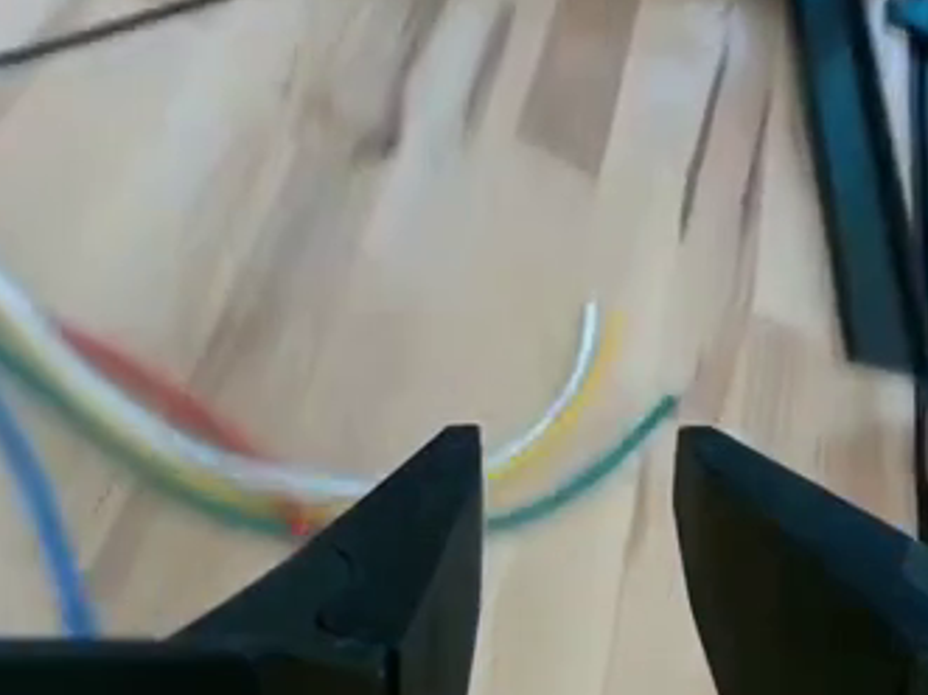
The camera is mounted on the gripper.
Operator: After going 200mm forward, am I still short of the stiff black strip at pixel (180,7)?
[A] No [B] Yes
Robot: [B] Yes
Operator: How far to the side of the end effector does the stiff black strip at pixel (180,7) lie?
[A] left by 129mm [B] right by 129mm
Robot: [A] left by 129mm
